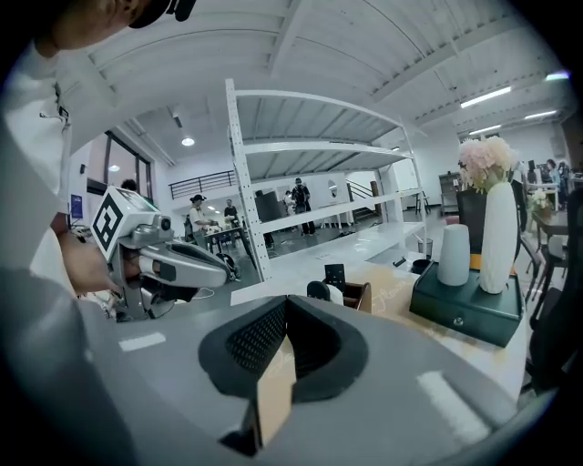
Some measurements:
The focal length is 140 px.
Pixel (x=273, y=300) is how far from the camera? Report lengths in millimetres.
101 mm
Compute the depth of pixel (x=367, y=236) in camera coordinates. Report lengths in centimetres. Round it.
137 cm
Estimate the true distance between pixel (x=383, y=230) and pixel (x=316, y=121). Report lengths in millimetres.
1393 mm
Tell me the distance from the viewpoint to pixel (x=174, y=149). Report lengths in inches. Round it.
174 in
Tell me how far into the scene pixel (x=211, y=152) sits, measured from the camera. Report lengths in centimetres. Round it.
552 cm
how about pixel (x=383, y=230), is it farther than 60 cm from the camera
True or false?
true
